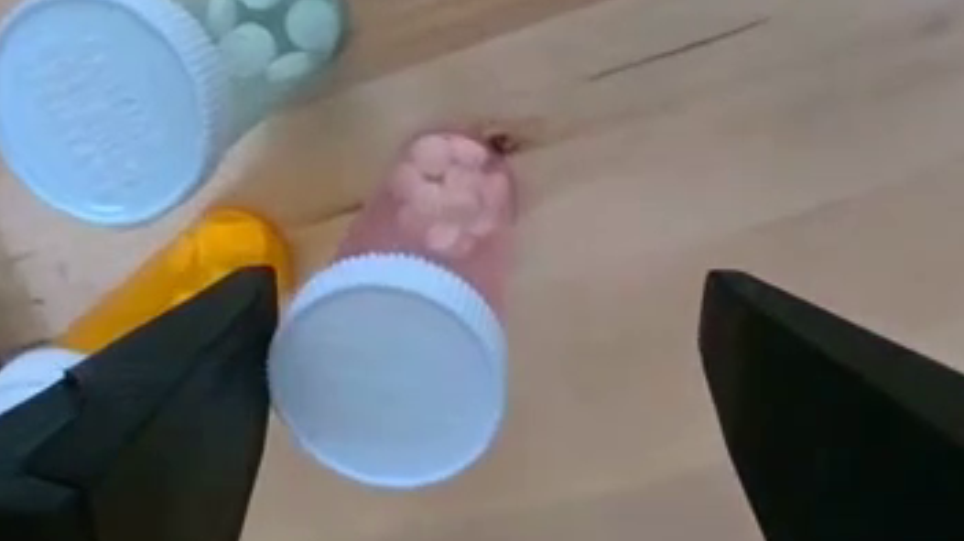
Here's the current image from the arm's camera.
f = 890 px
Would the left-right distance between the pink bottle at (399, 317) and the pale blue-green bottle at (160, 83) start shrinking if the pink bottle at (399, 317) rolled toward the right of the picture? No.
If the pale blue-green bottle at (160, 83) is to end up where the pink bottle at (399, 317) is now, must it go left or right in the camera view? Right.
